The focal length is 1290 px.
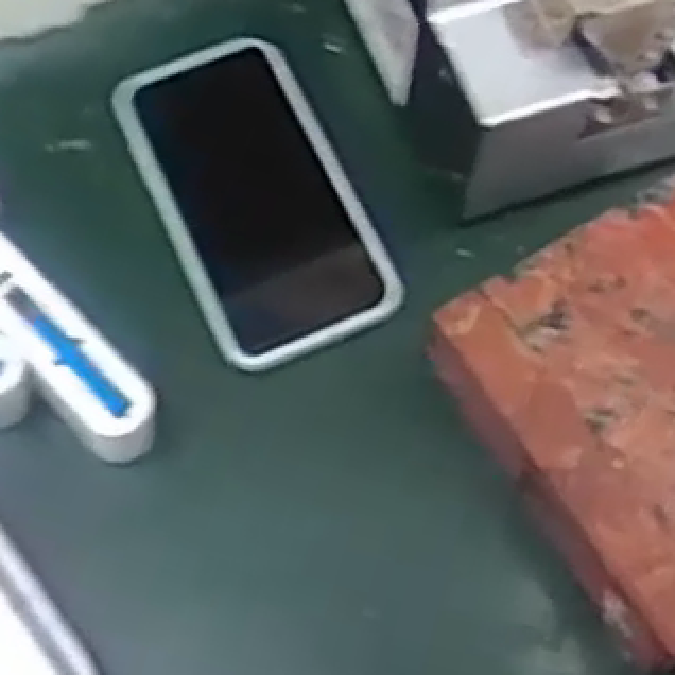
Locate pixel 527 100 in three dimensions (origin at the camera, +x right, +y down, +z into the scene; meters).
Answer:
(0.070, -0.087, 0.471)

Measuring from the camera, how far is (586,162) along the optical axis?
0.527 meters

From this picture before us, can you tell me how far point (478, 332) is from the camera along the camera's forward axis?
47.8cm

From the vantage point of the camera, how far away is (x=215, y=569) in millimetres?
481

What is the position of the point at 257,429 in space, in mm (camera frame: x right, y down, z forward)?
(-31, 35, 503)

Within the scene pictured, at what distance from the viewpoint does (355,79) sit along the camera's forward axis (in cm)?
56.9

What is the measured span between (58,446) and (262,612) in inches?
3.86

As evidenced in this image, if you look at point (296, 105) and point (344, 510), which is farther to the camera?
point (296, 105)

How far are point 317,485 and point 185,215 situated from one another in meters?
0.121

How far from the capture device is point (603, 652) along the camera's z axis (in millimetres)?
474

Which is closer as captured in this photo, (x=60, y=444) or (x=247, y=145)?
(x=60, y=444)

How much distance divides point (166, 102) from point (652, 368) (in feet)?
0.749

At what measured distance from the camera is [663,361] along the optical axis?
475 millimetres

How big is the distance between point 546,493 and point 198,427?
0.132 metres

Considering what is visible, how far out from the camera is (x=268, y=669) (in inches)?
18.44

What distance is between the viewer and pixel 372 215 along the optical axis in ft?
1.756

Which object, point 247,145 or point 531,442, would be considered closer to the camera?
point 531,442

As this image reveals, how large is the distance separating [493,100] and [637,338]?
0.101 meters

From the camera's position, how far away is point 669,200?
500 millimetres

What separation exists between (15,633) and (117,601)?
4.7cm

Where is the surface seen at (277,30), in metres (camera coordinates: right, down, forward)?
(-0.027, -0.137, 0.567)
